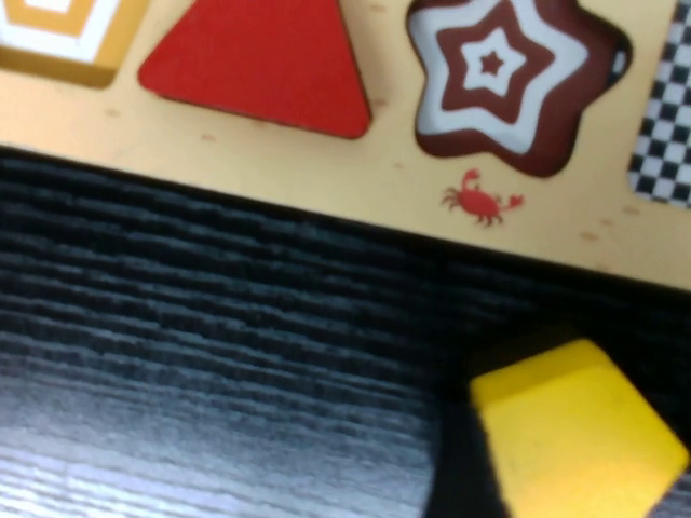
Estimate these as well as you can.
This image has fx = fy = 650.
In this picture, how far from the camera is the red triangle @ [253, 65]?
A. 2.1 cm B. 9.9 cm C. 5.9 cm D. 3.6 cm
B
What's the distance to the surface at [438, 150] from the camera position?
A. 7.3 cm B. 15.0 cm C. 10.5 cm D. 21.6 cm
C
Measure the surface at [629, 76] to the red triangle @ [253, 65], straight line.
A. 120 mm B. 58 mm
B
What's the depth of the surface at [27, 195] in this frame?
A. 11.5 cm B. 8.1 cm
A
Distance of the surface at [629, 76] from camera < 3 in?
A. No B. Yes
A
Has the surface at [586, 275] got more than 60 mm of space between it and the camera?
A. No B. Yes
B
